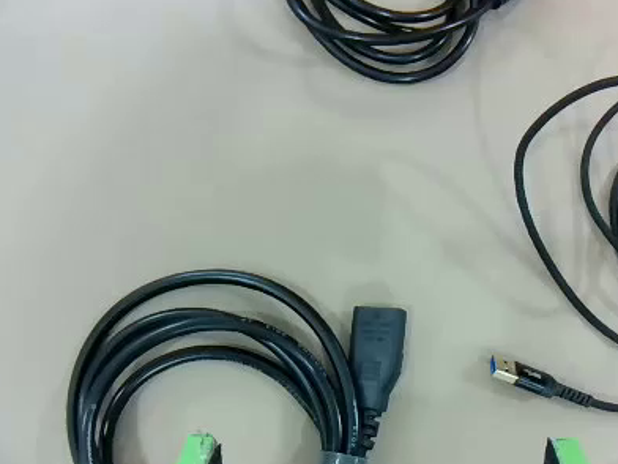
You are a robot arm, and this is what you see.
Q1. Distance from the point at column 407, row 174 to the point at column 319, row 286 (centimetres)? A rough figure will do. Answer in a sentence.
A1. It comes to 7 cm.

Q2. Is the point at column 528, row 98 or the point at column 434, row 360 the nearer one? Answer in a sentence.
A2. The point at column 434, row 360 is nearer.

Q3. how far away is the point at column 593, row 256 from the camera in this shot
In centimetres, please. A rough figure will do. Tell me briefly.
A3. Close to 27 cm.

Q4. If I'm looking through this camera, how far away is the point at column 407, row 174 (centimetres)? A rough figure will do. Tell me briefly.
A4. Approximately 27 cm.

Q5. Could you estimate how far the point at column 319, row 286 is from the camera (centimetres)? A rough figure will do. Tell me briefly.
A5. 26 cm or so.

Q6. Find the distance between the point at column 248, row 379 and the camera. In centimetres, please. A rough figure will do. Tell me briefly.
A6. About 24 cm from the camera.

